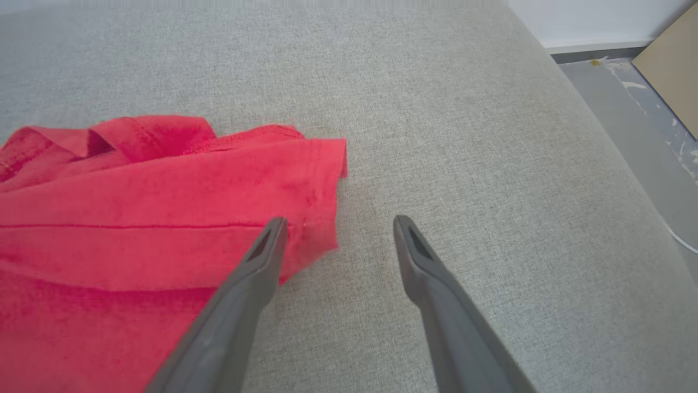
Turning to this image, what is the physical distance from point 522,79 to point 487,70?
0.03 meters

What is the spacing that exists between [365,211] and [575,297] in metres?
0.14

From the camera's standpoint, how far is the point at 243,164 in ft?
0.47

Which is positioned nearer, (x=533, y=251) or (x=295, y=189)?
(x=295, y=189)

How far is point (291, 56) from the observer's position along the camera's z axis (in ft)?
0.69

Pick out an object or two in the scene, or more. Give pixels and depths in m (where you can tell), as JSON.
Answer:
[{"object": "grey floor", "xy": [627, 108], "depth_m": 0.697}, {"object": "red hem", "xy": [322, 180], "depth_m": 0.144}, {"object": "brown board", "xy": [670, 82]}]

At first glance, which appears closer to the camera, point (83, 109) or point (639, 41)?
point (83, 109)

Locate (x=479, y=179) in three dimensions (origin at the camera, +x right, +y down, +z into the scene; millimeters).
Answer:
(90, -27, 188)

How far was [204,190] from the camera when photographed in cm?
14.0

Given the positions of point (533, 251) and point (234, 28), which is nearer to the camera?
point (533, 251)

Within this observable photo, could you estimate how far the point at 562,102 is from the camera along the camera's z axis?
231 millimetres

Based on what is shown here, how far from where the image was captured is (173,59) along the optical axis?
202 millimetres

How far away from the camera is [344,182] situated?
0.573 ft

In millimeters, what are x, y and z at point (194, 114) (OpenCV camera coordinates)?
(-108, -71, 182)

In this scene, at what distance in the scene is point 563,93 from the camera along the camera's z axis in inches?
9.30

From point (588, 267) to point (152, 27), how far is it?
15.22 inches

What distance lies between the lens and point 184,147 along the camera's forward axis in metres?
0.15
